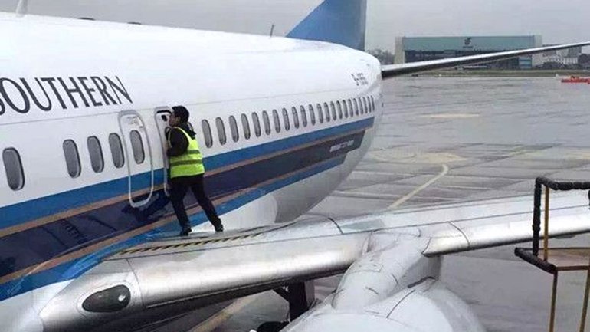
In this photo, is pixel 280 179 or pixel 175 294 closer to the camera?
pixel 175 294

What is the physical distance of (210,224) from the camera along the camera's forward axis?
988 centimetres

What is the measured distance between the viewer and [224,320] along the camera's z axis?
1129 centimetres

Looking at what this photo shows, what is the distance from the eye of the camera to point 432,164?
1064 inches

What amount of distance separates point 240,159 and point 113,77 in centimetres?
289

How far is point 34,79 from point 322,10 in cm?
1389

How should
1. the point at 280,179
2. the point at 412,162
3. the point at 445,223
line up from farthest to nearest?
the point at 412,162, the point at 280,179, the point at 445,223

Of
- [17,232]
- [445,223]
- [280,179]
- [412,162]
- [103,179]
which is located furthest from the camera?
[412,162]

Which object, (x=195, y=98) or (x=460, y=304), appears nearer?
(x=460, y=304)

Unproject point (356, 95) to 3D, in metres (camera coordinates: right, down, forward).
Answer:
(1.17, -1.34, 16.39)

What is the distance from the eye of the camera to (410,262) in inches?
306

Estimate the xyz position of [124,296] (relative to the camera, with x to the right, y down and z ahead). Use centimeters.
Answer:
(-141, 108, 714)

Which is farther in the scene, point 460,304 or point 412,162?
point 412,162

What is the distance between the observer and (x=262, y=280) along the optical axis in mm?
7988

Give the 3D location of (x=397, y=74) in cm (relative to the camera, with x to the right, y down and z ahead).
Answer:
(227, -202, 1914)

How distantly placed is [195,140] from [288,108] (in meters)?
3.68

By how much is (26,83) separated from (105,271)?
5.59 feet

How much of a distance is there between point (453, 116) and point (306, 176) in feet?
122

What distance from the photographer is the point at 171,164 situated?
29.1 ft

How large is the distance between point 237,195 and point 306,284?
149cm

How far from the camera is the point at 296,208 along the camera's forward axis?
537 inches

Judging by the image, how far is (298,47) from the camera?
15383 mm

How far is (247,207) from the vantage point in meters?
11.2
